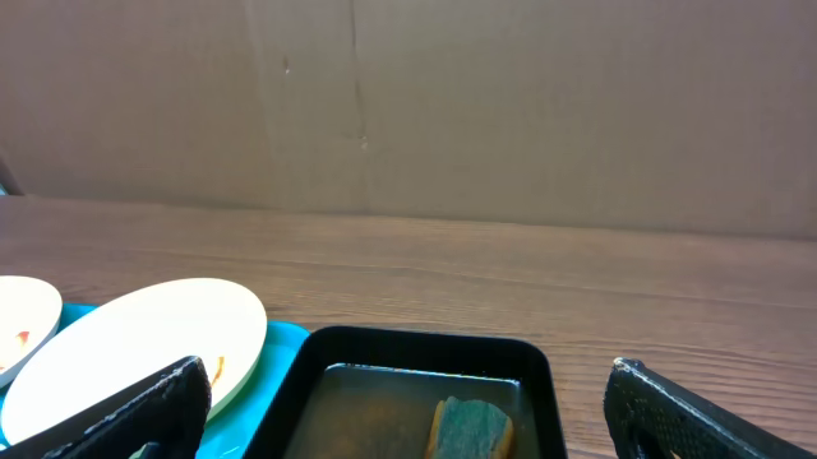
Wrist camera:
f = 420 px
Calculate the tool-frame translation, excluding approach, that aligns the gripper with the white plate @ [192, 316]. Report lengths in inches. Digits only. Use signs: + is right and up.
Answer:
-8.0, -6.5
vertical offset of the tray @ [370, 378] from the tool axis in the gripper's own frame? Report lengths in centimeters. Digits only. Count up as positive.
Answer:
-17.9
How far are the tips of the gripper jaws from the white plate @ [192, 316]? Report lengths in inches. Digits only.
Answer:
14.1
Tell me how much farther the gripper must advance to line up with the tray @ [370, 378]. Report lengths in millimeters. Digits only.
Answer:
183
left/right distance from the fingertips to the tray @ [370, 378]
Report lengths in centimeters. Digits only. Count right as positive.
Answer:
-2.9
